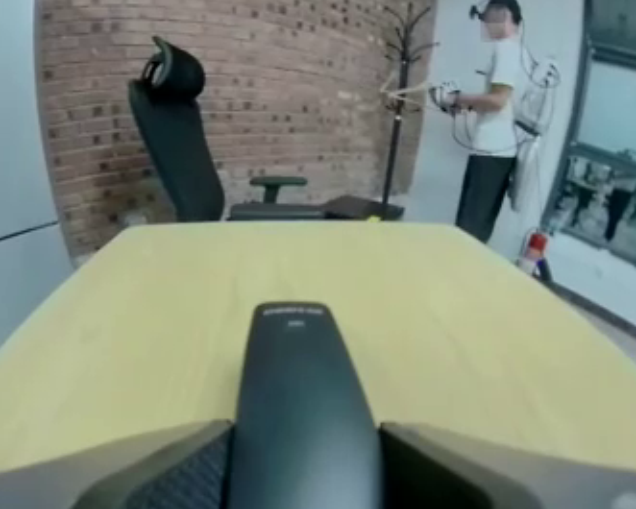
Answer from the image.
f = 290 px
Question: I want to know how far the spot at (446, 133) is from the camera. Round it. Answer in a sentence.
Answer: It's roughly 225 centimeters from the lens.

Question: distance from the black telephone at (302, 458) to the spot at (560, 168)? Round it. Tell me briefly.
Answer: Close to 253 centimeters.

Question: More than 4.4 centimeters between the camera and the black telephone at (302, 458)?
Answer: Yes.

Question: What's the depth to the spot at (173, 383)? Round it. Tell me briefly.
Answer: Somewhere near 16 centimeters.

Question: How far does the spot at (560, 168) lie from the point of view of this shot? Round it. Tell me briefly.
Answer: 176 centimeters.

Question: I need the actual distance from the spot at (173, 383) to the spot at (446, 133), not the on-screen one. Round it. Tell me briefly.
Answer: Estimated: 263 centimeters.

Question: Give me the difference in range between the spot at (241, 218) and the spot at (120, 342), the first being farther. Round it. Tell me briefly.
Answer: Close to 48 centimeters.

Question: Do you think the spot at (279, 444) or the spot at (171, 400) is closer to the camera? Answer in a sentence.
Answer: The spot at (279, 444) is closer to the camera.

